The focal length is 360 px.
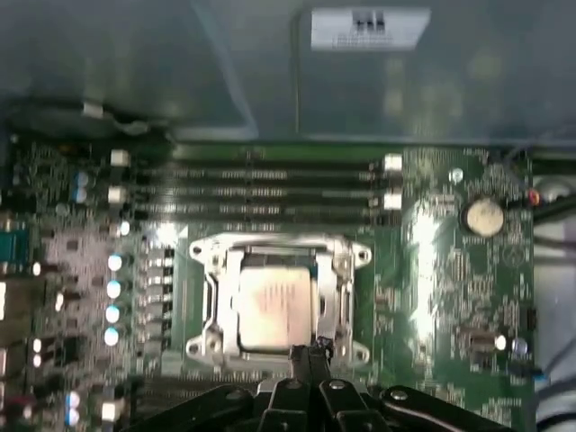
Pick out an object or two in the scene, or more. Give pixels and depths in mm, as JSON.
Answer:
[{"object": "cpu", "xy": [274, 307], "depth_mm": 195}]

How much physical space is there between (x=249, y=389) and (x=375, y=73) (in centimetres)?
17.3

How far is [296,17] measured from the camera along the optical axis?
9.3 centimetres

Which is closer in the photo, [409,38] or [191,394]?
[409,38]

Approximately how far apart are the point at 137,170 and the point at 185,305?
0.082 m

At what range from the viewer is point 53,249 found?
209mm

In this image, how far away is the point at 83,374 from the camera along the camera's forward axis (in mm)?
205

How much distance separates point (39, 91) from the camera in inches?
5.84

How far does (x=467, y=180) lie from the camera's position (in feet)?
0.668

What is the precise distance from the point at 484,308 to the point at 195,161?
0.606 feet

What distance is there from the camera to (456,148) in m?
0.204

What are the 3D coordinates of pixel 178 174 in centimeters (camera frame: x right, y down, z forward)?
(-6.3, -2.7, 20.7)

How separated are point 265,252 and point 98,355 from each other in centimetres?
11.4

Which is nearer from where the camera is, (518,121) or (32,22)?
(32,22)

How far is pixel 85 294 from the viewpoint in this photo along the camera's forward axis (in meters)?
0.207

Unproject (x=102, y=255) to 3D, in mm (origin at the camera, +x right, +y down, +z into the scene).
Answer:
(-108, 20, 208)

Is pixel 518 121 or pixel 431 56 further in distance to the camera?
pixel 518 121

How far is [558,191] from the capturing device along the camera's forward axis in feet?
0.708
